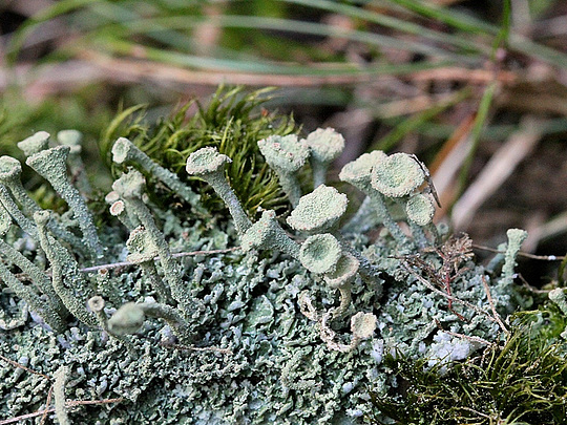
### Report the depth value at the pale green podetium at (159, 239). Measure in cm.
About 11.6 cm.

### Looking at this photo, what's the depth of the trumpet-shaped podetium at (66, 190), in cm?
The camera is 12.3 cm from the trumpet-shaped podetium at (66, 190).

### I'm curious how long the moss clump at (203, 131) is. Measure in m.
About 0.025 m, I think.

